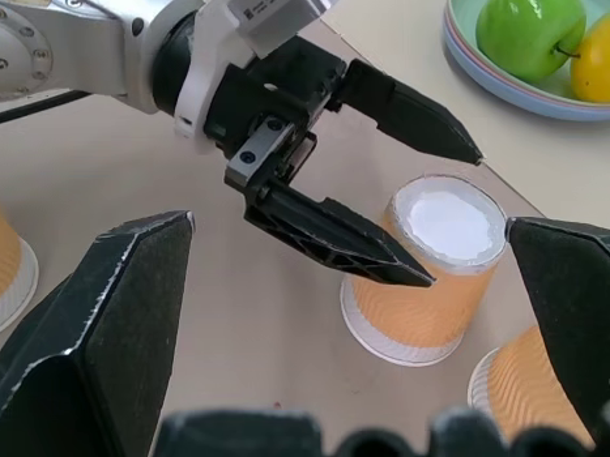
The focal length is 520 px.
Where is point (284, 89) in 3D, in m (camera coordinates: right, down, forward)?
(-0.009, -0.058, 0.213)

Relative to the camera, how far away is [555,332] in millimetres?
88

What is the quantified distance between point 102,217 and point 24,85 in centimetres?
10.4

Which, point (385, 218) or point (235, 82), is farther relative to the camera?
point (385, 218)

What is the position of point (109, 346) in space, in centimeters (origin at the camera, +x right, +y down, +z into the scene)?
(-2.4, 1.4, 6.5)

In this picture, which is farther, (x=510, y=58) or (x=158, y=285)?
(x=510, y=58)

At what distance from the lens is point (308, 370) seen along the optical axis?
0.270m

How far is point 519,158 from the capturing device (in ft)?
1.258

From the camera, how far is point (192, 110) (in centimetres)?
20.5

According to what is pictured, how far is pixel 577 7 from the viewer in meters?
0.369

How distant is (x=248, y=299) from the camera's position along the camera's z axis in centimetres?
28.8

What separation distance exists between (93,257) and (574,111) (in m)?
0.400

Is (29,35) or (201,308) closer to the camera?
(29,35)

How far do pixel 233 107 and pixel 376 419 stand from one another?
165 mm

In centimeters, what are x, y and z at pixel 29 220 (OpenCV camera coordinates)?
(-15.8, -0.5, 29.8)

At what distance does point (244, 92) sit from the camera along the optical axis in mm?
207

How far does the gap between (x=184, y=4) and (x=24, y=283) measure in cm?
16.3

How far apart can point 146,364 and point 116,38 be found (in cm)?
17.2

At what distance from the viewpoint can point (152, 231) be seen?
0.081 metres

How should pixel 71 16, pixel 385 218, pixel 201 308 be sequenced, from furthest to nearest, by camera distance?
pixel 201 308 > pixel 385 218 > pixel 71 16

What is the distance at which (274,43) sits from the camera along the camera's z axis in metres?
0.192

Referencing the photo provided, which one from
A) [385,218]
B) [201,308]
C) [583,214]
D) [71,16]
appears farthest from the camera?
[583,214]

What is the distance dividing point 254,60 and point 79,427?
17.6 cm
